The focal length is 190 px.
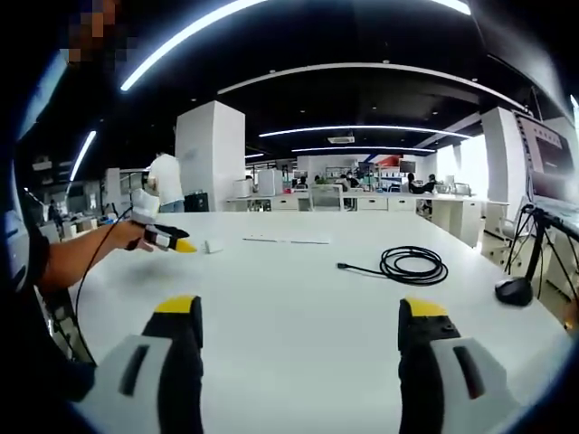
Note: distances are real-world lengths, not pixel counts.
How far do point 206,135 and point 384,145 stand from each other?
5353mm

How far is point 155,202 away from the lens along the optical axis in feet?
1.151

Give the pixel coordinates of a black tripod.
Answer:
(537, 238)

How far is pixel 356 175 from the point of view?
5753 mm

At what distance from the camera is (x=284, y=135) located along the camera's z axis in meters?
5.592

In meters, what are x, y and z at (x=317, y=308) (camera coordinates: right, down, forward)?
(0.028, 0.133, 0.257)

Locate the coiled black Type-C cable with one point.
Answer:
(412, 267)

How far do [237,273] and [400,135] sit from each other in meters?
6.699

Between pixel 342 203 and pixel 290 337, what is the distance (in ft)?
7.250

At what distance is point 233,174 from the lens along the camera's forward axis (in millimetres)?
3400

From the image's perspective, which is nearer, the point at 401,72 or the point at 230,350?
the point at 230,350

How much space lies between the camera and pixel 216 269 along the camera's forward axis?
0.395 metres

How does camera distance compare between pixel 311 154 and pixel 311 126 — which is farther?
pixel 311 154

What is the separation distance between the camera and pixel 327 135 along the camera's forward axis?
547.0 centimetres

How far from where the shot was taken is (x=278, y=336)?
20.0 cm

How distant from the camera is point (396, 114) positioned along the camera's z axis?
3.781 metres

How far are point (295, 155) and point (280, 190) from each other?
3.089m

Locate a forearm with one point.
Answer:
(77,258)

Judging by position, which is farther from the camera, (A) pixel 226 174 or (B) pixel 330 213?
(A) pixel 226 174

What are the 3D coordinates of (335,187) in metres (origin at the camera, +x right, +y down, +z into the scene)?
(0.448, -0.374, 2.318)
